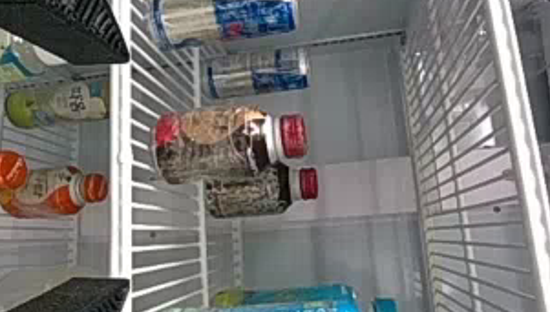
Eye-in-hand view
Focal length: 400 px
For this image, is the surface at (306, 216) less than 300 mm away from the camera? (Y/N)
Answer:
N
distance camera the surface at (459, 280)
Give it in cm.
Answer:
52.7 cm
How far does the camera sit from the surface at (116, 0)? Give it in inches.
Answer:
12.5 in
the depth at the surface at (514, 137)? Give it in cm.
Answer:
25.7 cm
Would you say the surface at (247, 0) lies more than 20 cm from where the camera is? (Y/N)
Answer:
Y
